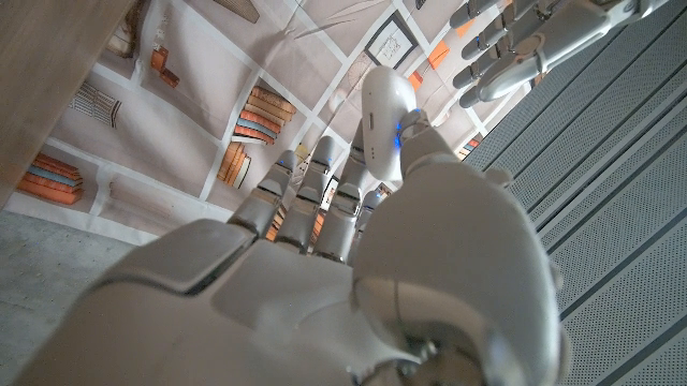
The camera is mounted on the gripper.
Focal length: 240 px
At what distance from the camera does the spot at pixel 326,152 appear in centimetres?
About 16.0 centimetres from the camera.
What is the distance between the camera and the case at pixel 388,105 in centimetres?
Around 12.8 centimetres.
I'd like the distance from the camera to the spot at pixel 471,27. Report lengths in centimetres.
Its depth is about 64.1 centimetres.
distance the spot at pixel 379,173 and the spot at pixel 326,152
Report lengths in centimetres.
Around 4.0 centimetres.
